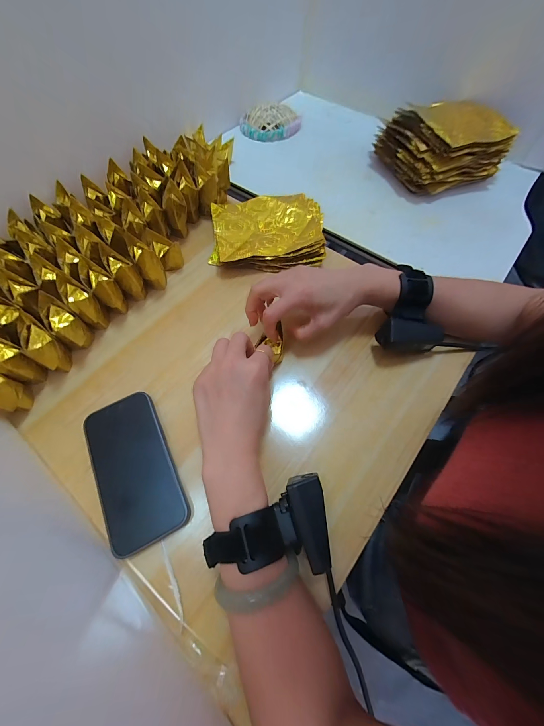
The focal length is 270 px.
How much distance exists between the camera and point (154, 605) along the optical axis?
0.229 meters

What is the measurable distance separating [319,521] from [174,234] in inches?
17.73

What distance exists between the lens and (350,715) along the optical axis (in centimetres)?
16.5

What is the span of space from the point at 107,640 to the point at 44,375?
0.304 m

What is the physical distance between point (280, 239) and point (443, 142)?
0.293m

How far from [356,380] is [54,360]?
1.144ft

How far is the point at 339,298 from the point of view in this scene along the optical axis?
289mm

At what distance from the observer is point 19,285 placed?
1.091ft

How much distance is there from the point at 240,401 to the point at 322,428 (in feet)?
0.360

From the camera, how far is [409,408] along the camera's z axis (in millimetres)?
303

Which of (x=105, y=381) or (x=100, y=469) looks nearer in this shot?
(x=100, y=469)

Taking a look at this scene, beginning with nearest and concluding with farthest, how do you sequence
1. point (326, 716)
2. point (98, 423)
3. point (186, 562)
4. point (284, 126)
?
point (326, 716)
point (186, 562)
point (98, 423)
point (284, 126)

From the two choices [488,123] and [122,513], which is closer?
[122,513]

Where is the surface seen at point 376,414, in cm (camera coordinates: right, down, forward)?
(11.8, 5.8, 30.2)

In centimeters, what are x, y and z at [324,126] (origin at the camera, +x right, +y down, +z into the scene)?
(11.1, -50.2, 57.1)

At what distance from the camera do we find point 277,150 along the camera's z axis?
560mm

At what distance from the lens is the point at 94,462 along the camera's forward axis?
28.2cm

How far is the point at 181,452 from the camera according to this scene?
28.5cm

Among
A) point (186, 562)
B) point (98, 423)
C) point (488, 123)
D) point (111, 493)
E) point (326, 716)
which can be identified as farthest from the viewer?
point (488, 123)

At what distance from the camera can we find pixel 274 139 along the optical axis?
21.71 inches

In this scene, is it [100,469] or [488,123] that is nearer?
[100,469]

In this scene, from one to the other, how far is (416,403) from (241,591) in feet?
0.808

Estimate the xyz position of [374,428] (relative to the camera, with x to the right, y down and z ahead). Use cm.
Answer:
(11.3, 7.2, 29.7)
